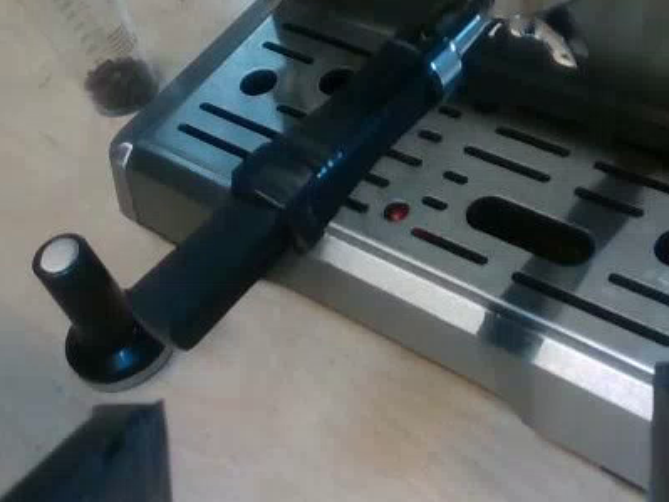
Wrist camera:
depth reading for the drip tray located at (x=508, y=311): 38.8 cm.
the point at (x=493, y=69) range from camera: 47.4 cm.
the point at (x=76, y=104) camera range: 62.3 cm.
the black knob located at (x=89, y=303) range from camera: 45.3 cm.
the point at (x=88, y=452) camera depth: 10.2 cm.
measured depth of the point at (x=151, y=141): 49.5 cm.
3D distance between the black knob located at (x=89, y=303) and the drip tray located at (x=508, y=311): 18.4 cm.
